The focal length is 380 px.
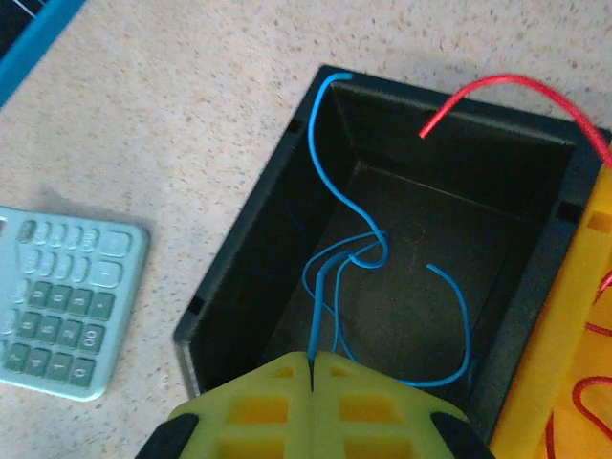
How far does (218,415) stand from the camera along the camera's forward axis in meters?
0.063

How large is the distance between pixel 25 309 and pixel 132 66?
223 mm

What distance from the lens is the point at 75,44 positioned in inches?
14.73

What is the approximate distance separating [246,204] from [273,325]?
84 mm

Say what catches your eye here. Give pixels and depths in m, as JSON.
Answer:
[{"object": "black bin", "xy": [259, 259], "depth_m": 0.176}]

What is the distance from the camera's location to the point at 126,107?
32.3 centimetres

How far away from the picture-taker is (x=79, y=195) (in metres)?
0.308

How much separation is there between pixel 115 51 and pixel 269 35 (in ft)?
0.531

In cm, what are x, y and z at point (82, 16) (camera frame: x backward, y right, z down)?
(-38.5, -23.4, -22.5)

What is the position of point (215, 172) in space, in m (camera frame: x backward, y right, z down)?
(-0.273, -0.067, -0.044)

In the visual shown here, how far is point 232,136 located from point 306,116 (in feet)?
0.410

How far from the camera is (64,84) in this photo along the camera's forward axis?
0.359m

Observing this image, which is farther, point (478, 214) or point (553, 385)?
point (478, 214)

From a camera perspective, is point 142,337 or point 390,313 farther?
point 142,337

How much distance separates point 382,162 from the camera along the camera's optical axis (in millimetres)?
219

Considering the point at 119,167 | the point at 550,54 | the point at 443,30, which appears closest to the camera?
the point at 550,54

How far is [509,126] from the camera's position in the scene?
5.53 inches

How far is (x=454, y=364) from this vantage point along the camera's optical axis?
0.189 meters
